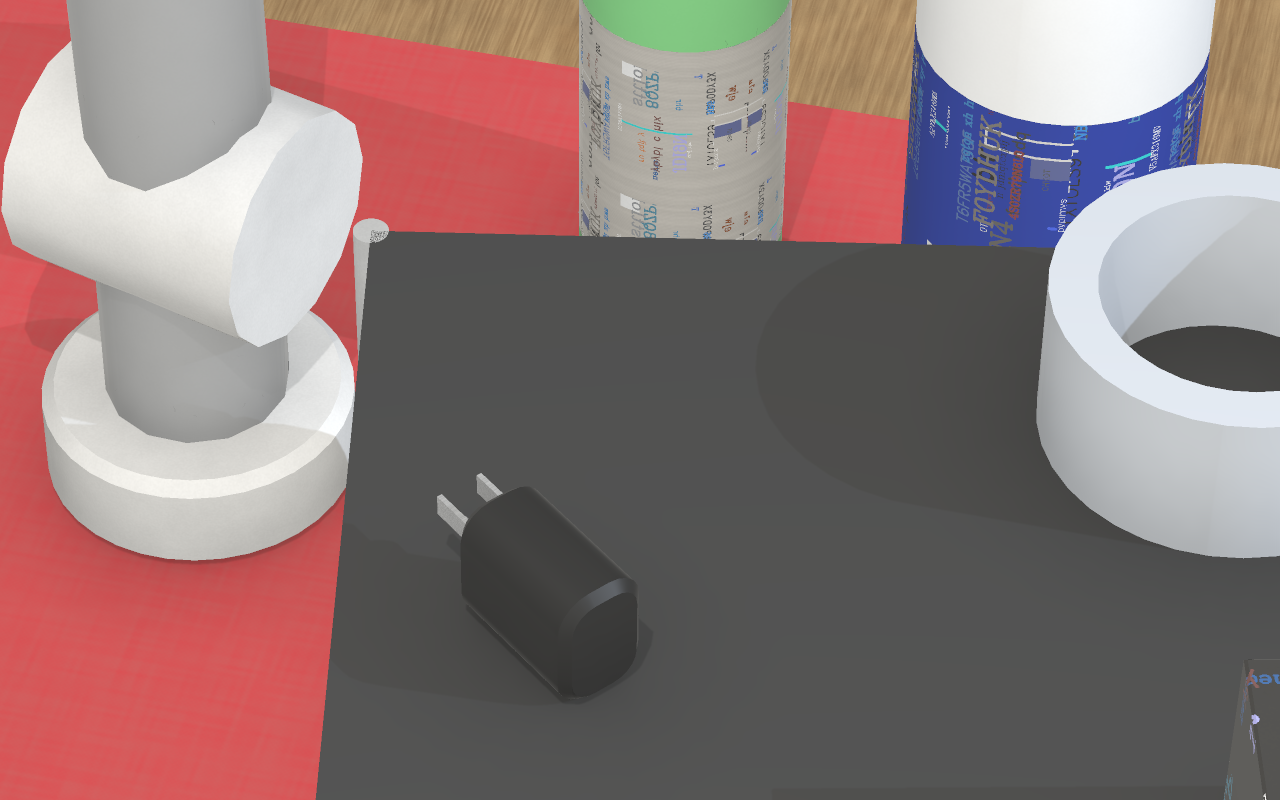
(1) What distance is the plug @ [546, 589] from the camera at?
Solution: 122 centimetres
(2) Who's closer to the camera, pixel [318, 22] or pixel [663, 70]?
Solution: pixel [663, 70]
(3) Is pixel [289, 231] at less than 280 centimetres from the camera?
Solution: yes
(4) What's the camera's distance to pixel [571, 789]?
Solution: 122 centimetres
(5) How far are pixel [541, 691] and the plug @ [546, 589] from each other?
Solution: 4 centimetres
